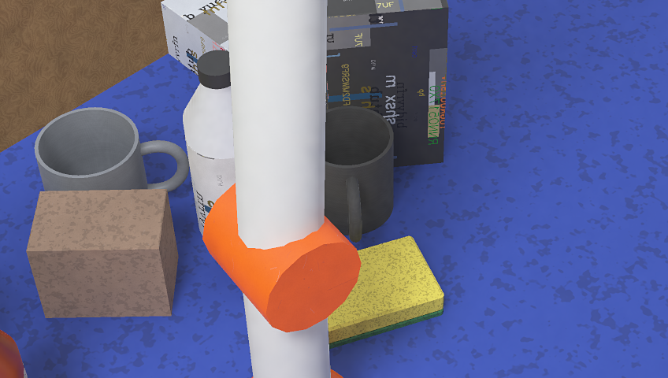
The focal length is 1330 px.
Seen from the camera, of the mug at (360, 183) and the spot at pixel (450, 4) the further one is the spot at pixel (450, 4).
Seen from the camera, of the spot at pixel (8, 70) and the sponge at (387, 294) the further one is the spot at pixel (8, 70).
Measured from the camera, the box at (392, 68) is 107.0 centimetres away.
